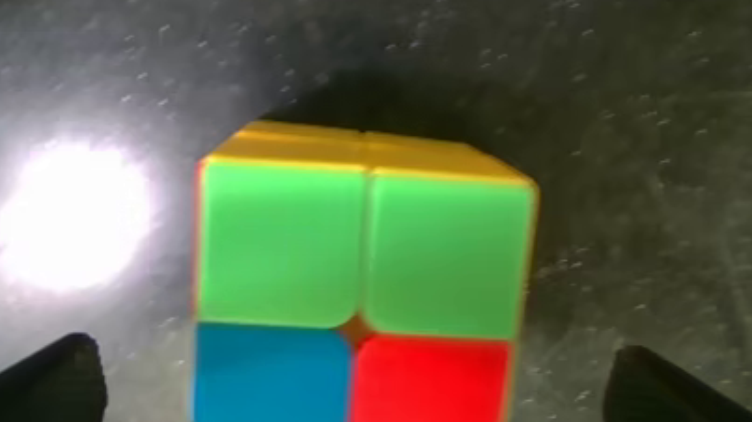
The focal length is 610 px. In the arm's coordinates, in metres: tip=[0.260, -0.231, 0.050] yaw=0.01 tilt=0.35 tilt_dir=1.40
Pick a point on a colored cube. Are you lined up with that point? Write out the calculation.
Colored cube: pixel (362, 297)
Spot straight below the gripper: (356, 352)
Gap right in the image ≈ 0.000 m
Gap up in the image ≈ 0.012 m
Image right, in the arm's axes = (cos(yaw), sin(yaw)) = (cos(0.01), sin(0.01)) = (1.000, 0.010)
Image up, in the arm's axes = (-sin(yaw), cos(yaw)) = (-0.010, 1.000)
Move = gap right × image right + gap up × image up = 0.000 × (1.000, 0.010) + 0.012 × (-0.010, 1.000) = (0.000, 0.012) m
Target = tip + move = (0.260, -0.231) + (0.000, 0.012) = (0.260, -0.219) m
Length of the move = √(0.000² + 0.012²) = 0.012 m
Lined up (within 0.02 m)? 0.012 < 0.02, so yes
